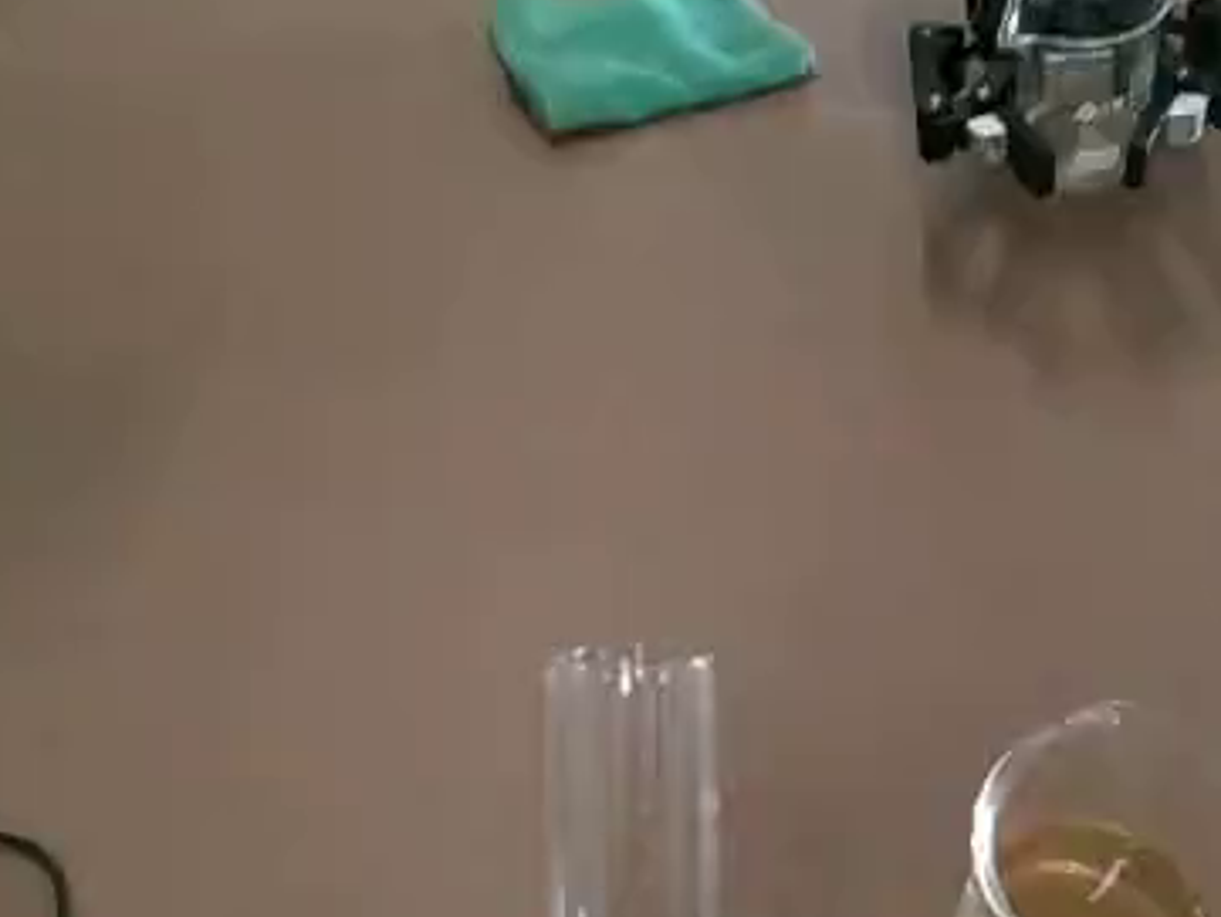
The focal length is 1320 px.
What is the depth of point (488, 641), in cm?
45.8
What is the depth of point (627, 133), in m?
0.639
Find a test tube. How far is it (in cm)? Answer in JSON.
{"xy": [634, 796], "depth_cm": 13.3}
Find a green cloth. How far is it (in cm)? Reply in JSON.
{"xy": [634, 52], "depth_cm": 65.9}
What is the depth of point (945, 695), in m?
0.446
